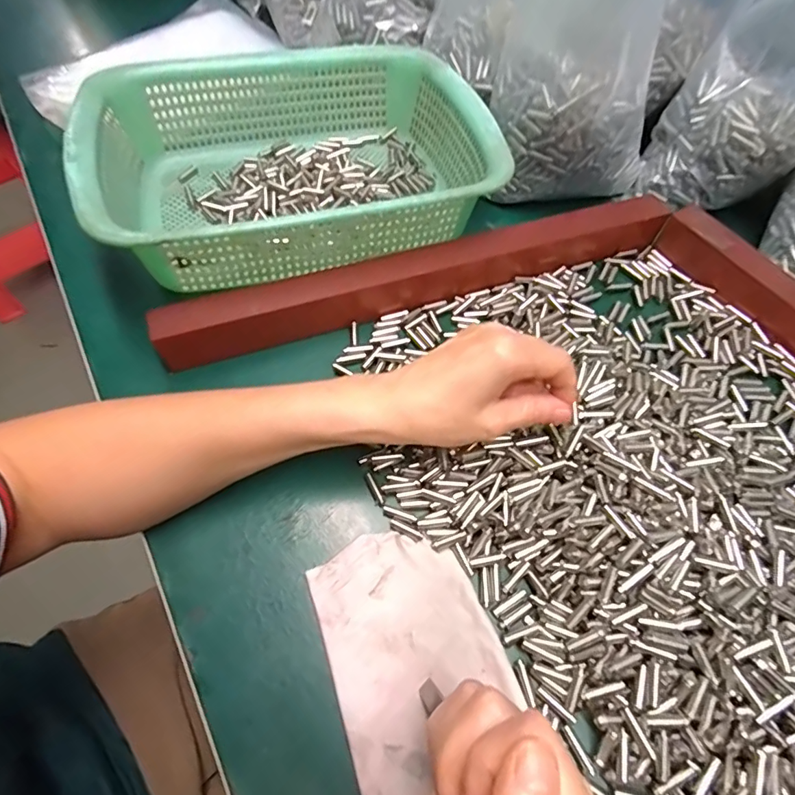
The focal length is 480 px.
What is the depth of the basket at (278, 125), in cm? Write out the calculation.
Endpoints: (66, 187), (507, 144)
Physical span ≈ 35.6 cm
Apparent span = √((507 - 66)² + (187 - 144)²) = 443 px
Depth = focal length × physical span / apparent span = 480 × 35.6 / 443 = 38.6 cm
